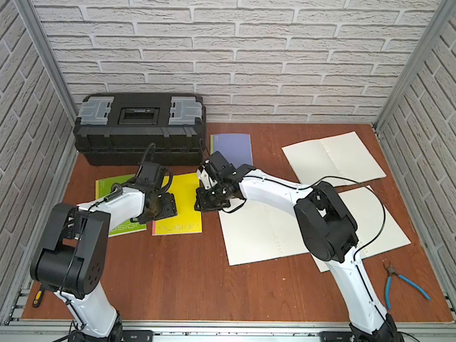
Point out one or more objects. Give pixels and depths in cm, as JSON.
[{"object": "black plastic toolbox", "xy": [115, 128], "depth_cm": 97.1}]
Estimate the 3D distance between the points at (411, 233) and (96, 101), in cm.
106.4
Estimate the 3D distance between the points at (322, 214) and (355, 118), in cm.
77.2
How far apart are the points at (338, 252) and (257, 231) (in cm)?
39.0
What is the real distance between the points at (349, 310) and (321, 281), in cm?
18.8
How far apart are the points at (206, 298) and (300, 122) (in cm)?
75.9
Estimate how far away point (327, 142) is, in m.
1.180
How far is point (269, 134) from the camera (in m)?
1.208
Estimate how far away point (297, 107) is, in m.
1.223
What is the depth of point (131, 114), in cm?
101.6
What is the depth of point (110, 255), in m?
0.899
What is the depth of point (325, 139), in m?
1.190
